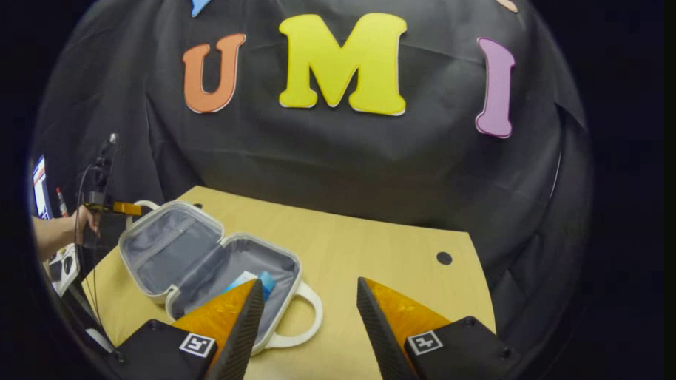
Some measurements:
range the white handle @ [298, 319] to the wooden table @ [368, 248] ... 31 centimetres
depth to the white handle @ [298, 319] ... 44 centimetres
farther target (the wooden table @ [368, 248], the surface at [413, 218]) ... The surface at [413, 218]
the surface at [463, 187] z-depth ... 70 centimetres
